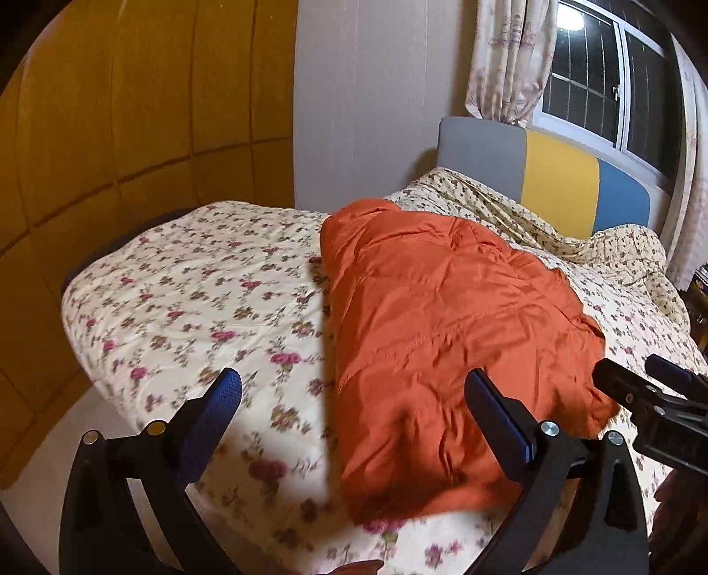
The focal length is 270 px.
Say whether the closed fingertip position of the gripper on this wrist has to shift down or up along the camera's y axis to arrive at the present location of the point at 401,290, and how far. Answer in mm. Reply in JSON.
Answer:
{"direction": "up", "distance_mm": 39}

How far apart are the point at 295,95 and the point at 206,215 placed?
3.759ft

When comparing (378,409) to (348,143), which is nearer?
(378,409)

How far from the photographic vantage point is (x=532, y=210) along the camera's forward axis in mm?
875

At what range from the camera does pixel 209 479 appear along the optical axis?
6.43 inches

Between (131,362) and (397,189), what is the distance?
142.3cm

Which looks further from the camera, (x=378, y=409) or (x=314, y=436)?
(x=314, y=436)

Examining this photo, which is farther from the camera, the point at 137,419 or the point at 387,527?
the point at 137,419

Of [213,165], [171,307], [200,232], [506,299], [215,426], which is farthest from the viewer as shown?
[213,165]

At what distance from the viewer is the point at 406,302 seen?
8.09 inches

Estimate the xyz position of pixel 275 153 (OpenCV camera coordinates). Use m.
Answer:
(-0.434, -0.798, 1.328)

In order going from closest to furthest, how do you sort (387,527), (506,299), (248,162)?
(387,527), (506,299), (248,162)

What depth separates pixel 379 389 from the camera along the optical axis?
6.41 inches

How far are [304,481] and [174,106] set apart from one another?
117.3 cm

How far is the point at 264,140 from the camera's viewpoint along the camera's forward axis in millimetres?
1215

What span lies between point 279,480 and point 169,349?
211 mm

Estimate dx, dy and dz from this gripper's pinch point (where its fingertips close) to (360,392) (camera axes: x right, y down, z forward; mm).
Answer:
(5, 27, 36)

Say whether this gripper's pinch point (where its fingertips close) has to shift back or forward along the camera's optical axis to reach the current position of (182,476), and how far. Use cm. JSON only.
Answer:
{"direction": "back", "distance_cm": 7.8}

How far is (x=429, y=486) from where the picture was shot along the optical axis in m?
0.121

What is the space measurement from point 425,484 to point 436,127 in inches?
56.42

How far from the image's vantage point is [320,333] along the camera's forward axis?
1.028 ft

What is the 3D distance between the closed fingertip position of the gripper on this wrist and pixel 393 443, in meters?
0.057

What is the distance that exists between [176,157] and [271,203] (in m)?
0.711

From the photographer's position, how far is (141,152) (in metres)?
0.639

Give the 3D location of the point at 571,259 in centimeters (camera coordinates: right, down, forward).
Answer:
(88.6, -14.5, 82.5)

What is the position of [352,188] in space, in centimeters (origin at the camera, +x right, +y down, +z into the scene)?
(0.0, -62.1, 149.2)

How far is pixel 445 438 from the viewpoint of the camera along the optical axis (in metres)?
0.133
